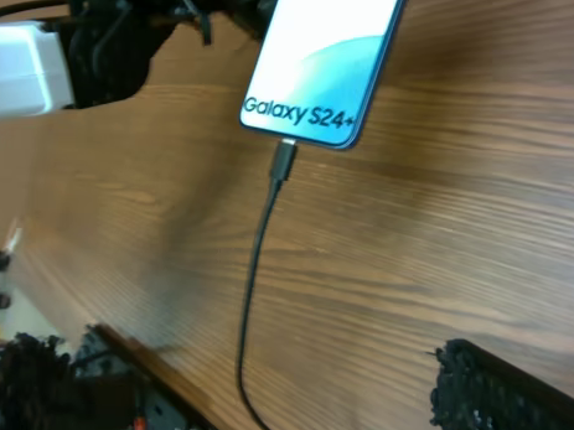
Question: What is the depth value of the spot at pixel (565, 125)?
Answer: 287 millimetres.

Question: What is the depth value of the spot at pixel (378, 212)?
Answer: 352 millimetres.

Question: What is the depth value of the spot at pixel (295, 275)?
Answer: 388 millimetres.

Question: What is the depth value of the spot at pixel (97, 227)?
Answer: 626 millimetres.

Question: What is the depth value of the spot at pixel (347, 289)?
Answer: 355 millimetres.

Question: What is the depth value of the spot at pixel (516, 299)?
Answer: 284 millimetres.

